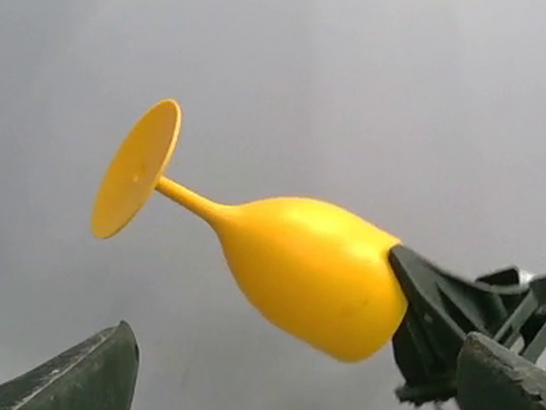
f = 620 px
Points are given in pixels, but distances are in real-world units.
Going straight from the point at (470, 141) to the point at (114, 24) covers 38.7 cm.
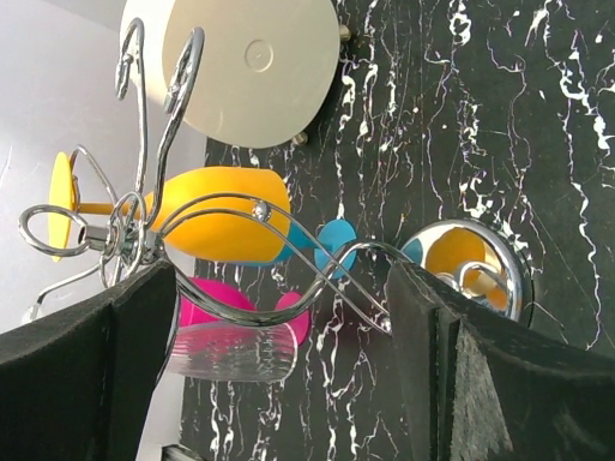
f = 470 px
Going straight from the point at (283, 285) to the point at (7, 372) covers 59.8 cm.
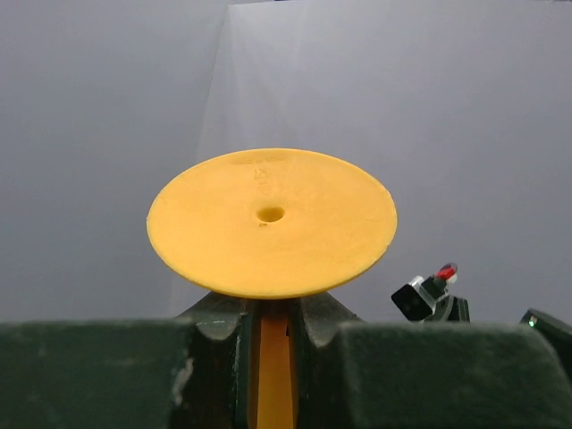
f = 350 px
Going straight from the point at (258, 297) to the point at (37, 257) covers 73.9 cm.
